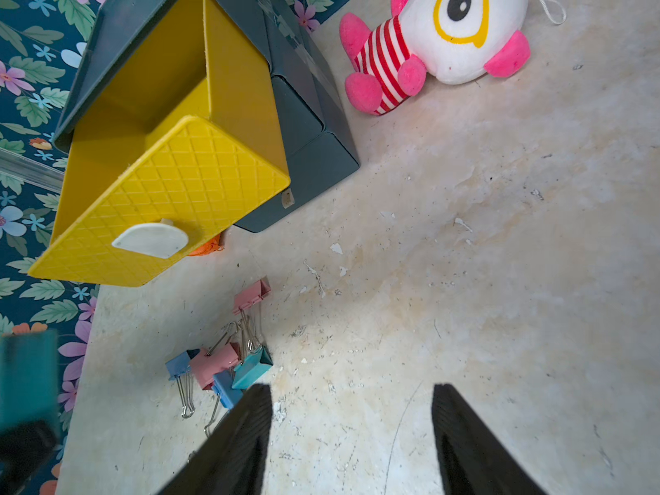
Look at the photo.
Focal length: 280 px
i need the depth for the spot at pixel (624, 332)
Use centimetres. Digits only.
17.7
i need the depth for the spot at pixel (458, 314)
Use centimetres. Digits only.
23.7
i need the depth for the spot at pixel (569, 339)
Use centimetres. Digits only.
19.2
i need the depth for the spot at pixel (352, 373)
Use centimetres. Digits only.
27.7
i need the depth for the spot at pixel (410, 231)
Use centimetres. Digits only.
28.2
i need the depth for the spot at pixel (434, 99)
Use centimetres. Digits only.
30.7
